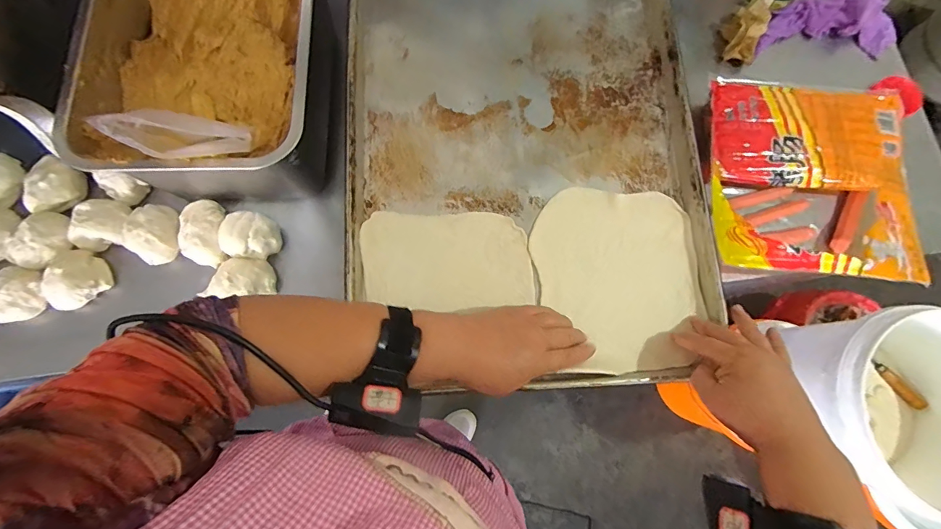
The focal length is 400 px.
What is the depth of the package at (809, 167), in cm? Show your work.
Edges: (709, 181), (906, 181)
Real size ≈ 27.2 cm
Size in the image = 906 − 709 = 197 px
Depth = focal length × real size ÷ size in the image = 400 × 27.2 ÷ 197 = 55.2 cm
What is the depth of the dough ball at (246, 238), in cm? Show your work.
Edges: (218, 236), (282, 236)
Real size ≈ 8.6 cm
Size in the image = 282 − 218 = 64 px
Depth = focal length × real size ÷ size in the image = 400 × 8.6 ÷ 64 = 53.8 cm
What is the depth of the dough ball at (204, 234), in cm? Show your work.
Edges: (201, 199), (201, 265)
Real size ≈ 8.7 cm
Size in the image = 265 − 199 = 66 px
Depth = focal length × real size ÷ size in the image = 400 × 8.7 ÷ 66 = 52.7 cm
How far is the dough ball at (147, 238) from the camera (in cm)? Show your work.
Edges: (150, 203), (150, 265)
Real size ≈ 8.1 cm
Size in the image = 265 − 203 = 62 px
Depth = focal length × real size ÷ size in the image = 400 × 8.1 ÷ 62 = 52.3 cm
